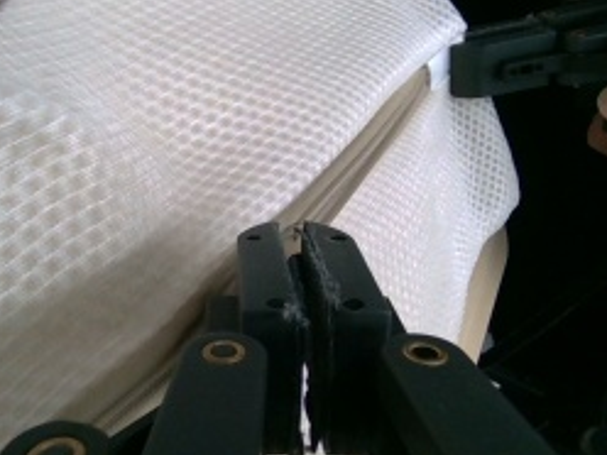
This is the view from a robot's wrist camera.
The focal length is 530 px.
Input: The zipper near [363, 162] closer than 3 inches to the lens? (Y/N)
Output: N
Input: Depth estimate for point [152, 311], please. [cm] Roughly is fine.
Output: Approximately 10 centimeters
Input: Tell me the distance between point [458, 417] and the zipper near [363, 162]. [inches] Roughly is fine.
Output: Approximately 5 inches
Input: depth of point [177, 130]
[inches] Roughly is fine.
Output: Approximately 5 inches
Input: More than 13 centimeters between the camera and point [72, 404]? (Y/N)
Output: N
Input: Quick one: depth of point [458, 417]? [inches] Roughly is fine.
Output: Approximately 2 inches
